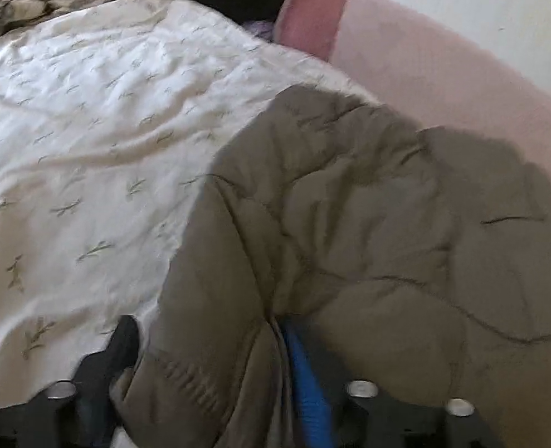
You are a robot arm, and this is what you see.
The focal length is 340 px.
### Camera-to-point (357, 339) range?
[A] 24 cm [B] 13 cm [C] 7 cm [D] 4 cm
[B] 13 cm

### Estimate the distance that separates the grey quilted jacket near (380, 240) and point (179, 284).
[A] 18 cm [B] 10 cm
[B] 10 cm

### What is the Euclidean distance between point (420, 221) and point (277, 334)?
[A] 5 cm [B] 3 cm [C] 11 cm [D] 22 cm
[C] 11 cm

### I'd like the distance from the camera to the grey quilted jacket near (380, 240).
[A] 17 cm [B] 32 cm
[A] 17 cm

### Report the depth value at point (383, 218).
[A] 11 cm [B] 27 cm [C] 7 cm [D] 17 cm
[D] 17 cm

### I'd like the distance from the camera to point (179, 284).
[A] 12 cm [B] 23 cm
[A] 12 cm

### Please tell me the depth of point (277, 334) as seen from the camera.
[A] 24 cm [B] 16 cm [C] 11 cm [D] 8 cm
[C] 11 cm

